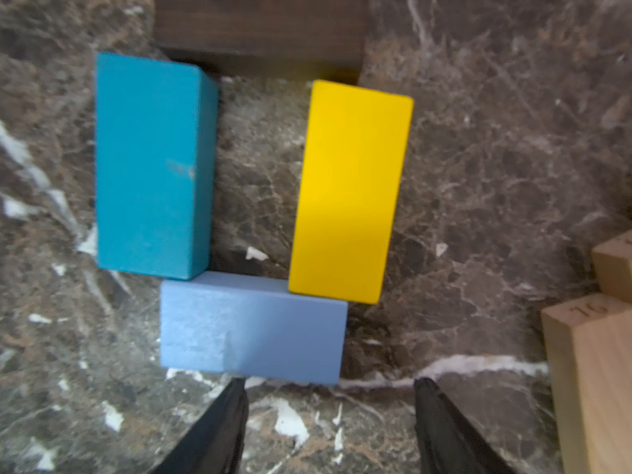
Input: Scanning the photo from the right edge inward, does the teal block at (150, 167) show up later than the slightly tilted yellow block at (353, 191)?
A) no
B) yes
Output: B
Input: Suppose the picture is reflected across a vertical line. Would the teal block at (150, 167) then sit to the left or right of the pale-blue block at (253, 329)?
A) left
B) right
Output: B
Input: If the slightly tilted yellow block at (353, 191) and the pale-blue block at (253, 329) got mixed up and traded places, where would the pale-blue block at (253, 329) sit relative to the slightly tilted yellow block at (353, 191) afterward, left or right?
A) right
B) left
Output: A
